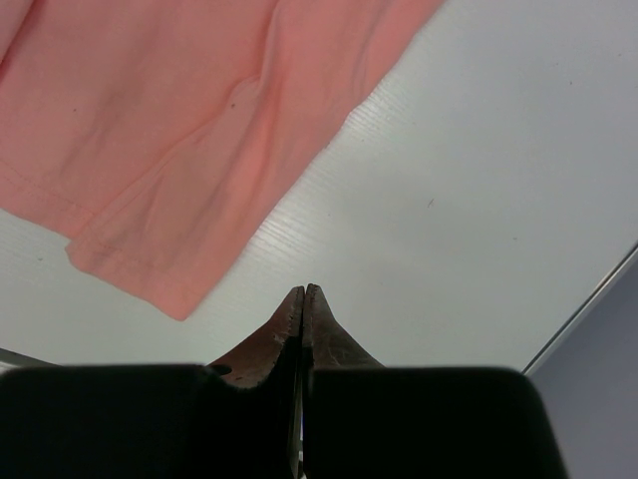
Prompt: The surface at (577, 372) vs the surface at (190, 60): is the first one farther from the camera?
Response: Yes

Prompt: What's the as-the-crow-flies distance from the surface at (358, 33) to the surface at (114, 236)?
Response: Around 0.198 m, point to point.

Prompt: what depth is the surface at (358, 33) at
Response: That's 0.235 m.

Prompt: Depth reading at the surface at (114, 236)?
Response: Roughly 0.253 m from the viewpoint.

